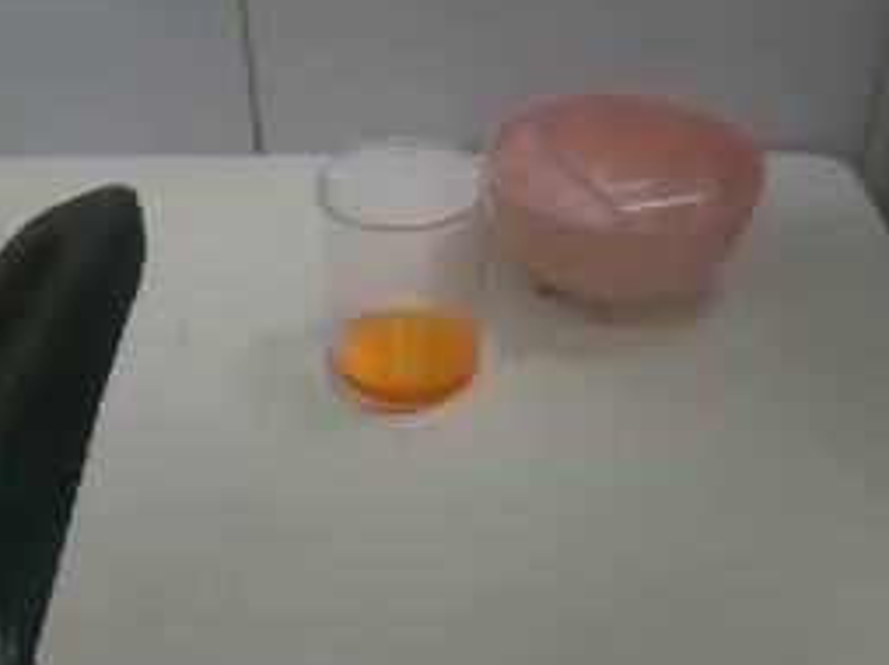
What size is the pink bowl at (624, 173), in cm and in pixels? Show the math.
Actual span ~ 14.0 cm
Edges: (491, 199), (754, 199)
Apparent span = 754 - 491 = 263 px
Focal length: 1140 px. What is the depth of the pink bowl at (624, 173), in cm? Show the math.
Depth = focal length * actual span / apparent span = 1140 * 14.0 / 263 = 60.7 cm
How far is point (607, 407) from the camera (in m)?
0.550
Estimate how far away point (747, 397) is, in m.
0.558
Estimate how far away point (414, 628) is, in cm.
44.8
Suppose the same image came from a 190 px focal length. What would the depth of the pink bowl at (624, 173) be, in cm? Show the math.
Depth = focal length * actual span / apparent span = 190 * 14.0 / 263 = 10.1 cm
